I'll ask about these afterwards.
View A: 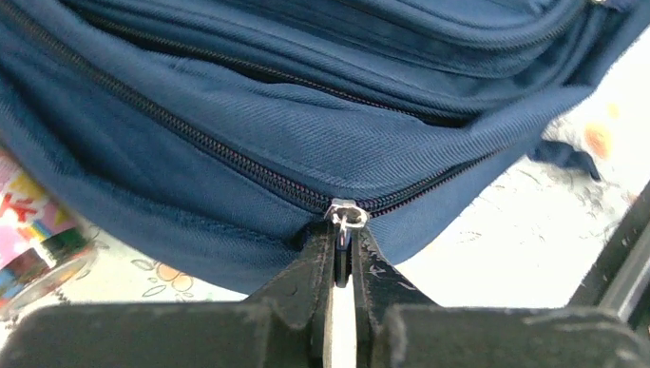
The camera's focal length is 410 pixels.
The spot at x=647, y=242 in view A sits 35.6 centimetres from the camera.
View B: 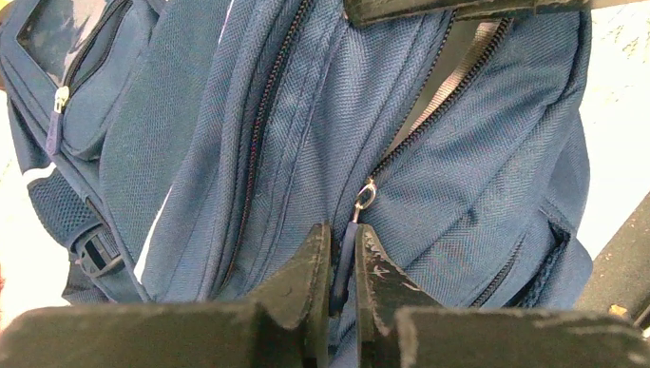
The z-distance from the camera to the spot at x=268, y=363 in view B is 4.2 centimetres.
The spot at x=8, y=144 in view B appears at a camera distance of 44.5 centimetres.
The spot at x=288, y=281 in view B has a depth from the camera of 9.2 centimetres.
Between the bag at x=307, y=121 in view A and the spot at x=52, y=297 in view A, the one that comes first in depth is the bag at x=307, y=121 in view A.
